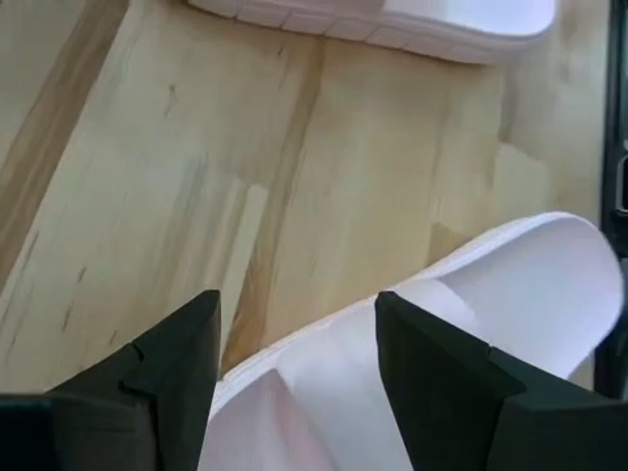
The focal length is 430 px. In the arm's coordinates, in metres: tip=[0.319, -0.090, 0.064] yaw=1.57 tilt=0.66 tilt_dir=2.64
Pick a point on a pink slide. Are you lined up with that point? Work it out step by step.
Pink slide: at (526, 287)
Going straight down, the gripper lands at: (218, 322)
Gap right in the image: about 0.162 m
Gap up in the image: about 0.019 m
Image right, in the arm's axes = (cos(yaw), sin(yaw)) = (cos(1.57), sin(1.57)) = (0.001, 1.000)
Image up, in the arm's axes = (-sin(yaw), cos(yaw)) = (-1.000, 0.001)
Move = gap right * image right + gap up * image up = 0.162 * (0.001, 1.000) + 0.019 * (-1.000, 0.001) = (-0.019, 0.162) m
Target = tip + move = (0.319, -0.090) + (-0.019, 0.162) = (0.300, 0.072) m
Distance to move = sqrt((-0.019)^2 + 0.162^2) = 0.163 m
Lined up (within 0.02 m)? 0.163 >= 0.02, so no
